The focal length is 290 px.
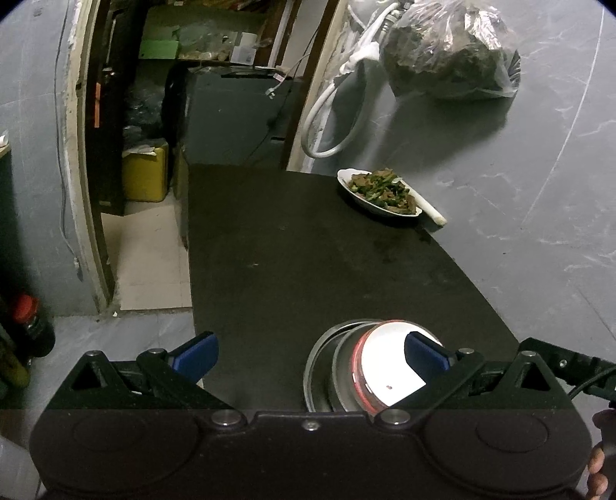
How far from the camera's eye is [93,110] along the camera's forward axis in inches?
23.47

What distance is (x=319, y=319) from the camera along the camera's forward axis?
31.9 centimetres

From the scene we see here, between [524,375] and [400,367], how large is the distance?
0.136m

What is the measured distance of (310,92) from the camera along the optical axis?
0.754m

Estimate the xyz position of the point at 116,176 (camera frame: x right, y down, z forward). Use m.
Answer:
(-1.108, -0.490, 1.274)

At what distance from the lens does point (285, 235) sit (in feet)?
1.383

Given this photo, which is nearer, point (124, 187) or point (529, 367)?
point (529, 367)

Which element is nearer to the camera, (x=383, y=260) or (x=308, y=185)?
(x=383, y=260)

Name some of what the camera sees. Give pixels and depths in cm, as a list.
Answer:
- dark desk (308, 250): 41.1 cm
- white bowl (389, 365): 20.5 cm
- filled plastic bag (450, 57): 34.1 cm
- white plate (379, 192): 54.2 cm
- wider steel basin (316, 365): 24.0 cm
- steel bowl (344, 369): 20.8 cm

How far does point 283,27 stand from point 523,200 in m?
1.832

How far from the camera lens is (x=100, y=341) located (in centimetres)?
86.4

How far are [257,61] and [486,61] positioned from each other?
5.595ft

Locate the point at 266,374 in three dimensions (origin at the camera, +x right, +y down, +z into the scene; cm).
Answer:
(-4.4, 10.1, 24.8)

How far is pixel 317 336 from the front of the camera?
300 millimetres

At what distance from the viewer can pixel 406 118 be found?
62.1 cm

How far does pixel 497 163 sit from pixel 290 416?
1.783 ft

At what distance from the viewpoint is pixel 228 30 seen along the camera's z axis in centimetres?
135.9

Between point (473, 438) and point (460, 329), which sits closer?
point (473, 438)
